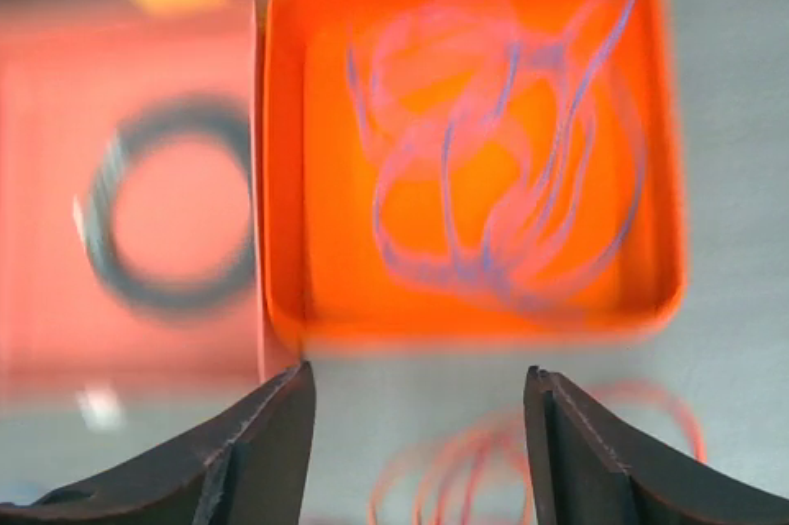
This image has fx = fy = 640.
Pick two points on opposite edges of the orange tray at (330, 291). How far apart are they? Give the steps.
Real size ≈ 18.5 cm
Opposite edges: (264, 158), (676, 132)
Apparent size = √((676 - 264)² + (158 - 132)²) = 413 px
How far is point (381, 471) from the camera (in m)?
0.33
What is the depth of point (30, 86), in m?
0.37
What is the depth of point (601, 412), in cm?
11.4
